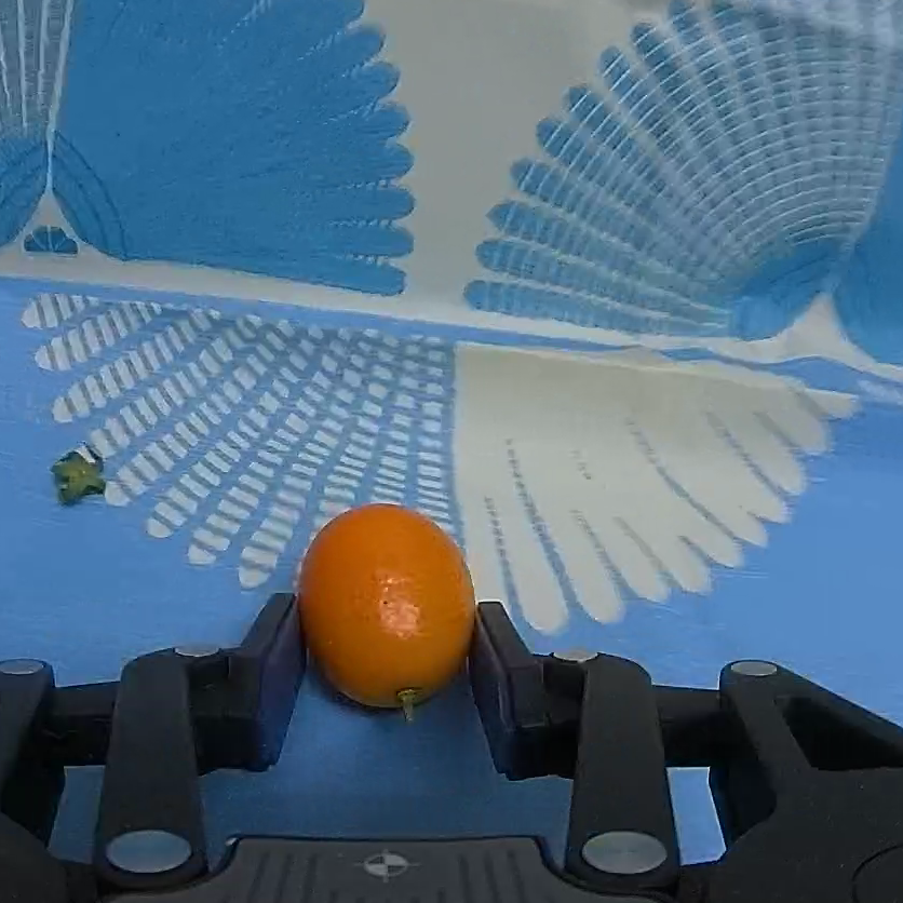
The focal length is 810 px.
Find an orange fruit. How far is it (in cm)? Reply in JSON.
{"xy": [389, 606], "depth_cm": 13.0}
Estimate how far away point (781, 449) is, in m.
0.23
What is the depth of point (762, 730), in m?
0.07
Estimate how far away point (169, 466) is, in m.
0.21
